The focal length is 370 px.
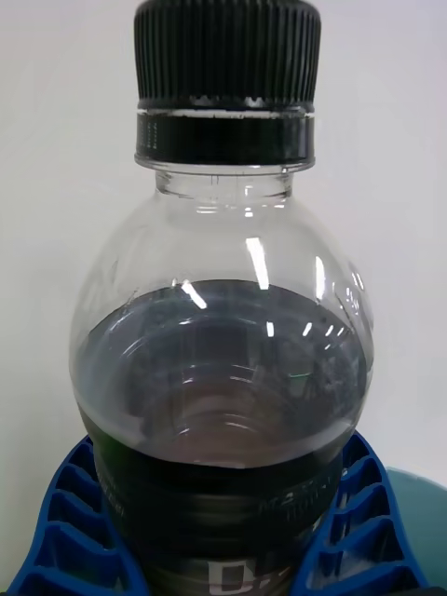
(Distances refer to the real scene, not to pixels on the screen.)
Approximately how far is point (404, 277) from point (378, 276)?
1.58 inches

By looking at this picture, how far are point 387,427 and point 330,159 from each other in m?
0.32

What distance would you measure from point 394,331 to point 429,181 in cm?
15.8

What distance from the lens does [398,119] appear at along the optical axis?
1.098ft

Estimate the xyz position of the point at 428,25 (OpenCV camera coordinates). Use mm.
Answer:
(192, -255, 338)

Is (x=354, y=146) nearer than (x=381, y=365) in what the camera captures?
Yes

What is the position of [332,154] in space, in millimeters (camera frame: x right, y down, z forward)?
(98, -129, 323)

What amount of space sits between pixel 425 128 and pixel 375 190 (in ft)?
0.27

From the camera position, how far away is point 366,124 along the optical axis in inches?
12.79

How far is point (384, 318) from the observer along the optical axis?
37.9 centimetres

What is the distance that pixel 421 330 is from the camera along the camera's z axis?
0.42 meters

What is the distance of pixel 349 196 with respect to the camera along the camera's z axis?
33.2cm

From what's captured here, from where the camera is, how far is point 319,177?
324 mm

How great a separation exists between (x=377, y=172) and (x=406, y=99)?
0.07 metres

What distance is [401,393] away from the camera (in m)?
0.43

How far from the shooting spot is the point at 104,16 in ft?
0.86

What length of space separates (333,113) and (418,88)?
0.09m

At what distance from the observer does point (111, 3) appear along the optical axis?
0.867ft

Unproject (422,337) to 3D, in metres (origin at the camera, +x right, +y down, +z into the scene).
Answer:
(0.233, 0.044, 0.424)
